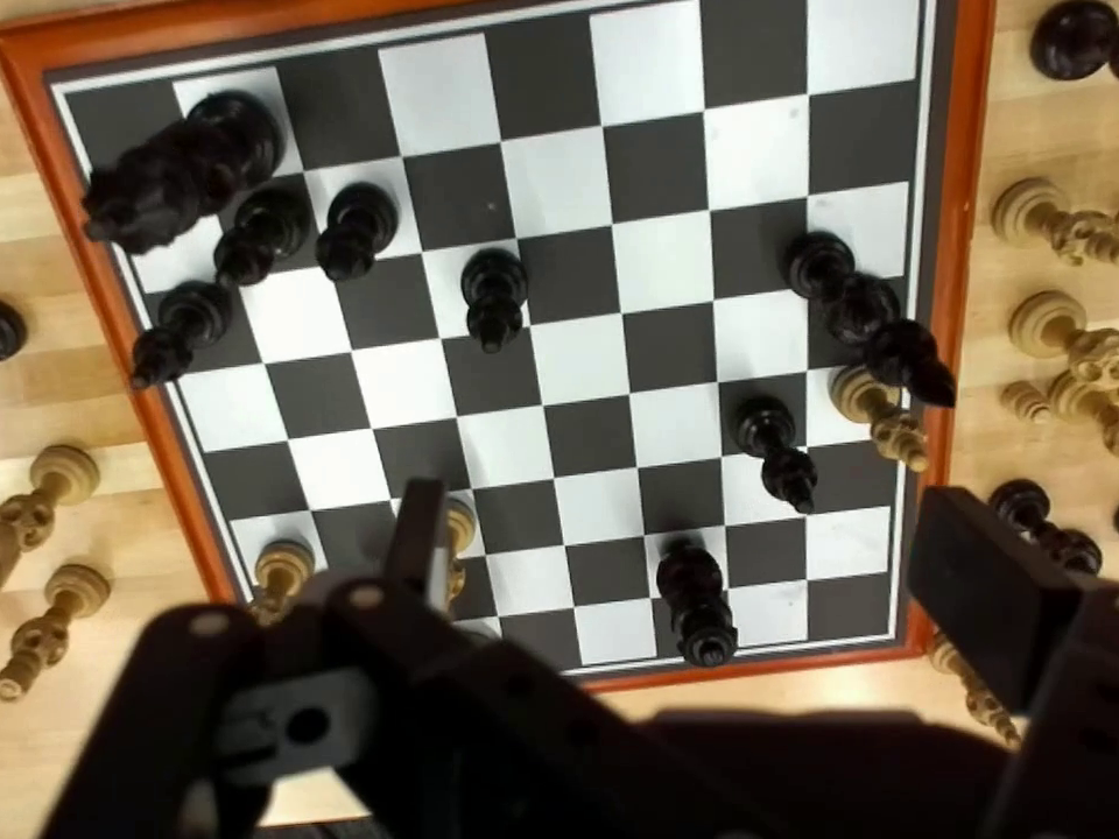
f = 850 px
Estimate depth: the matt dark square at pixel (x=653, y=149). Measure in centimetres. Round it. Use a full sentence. Relative to the camera, the matt dark square at pixel (x=653, y=149) sits at a depth of 34 cm.
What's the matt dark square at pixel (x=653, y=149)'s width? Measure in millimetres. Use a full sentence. Measured across, the matt dark square at pixel (x=653, y=149) comes to 39 mm.
